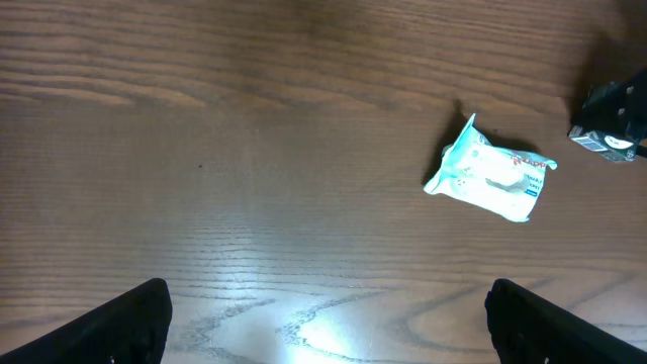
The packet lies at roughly 30.7 centimetres from the camera.
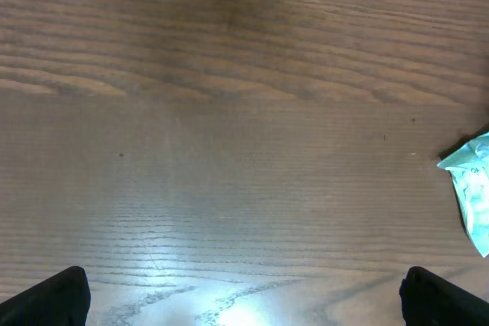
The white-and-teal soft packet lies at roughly 32.9 centimetres from the camera.
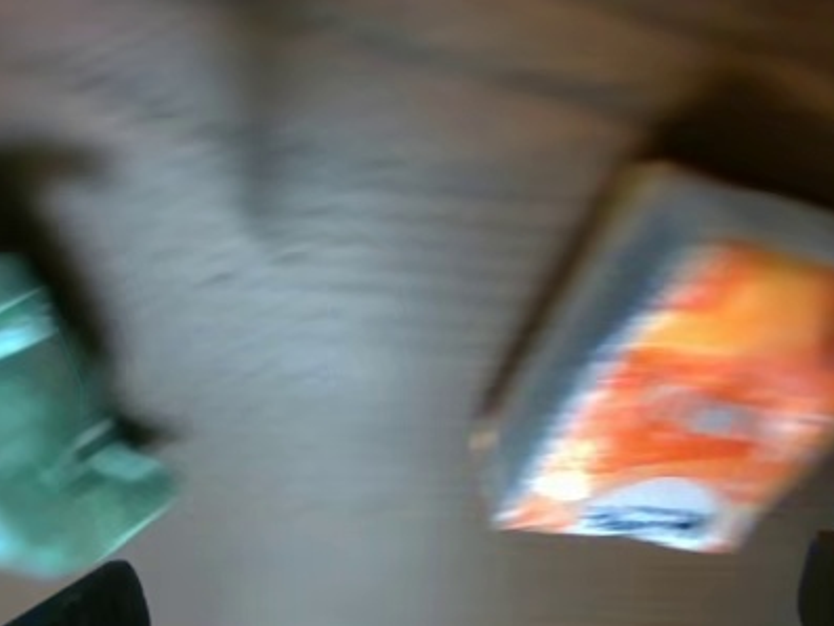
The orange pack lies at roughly 10.3 centimetres from the camera.
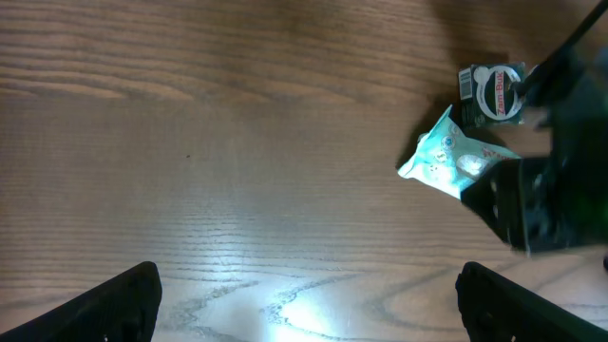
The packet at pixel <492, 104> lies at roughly 31.7 centimetres from the camera.
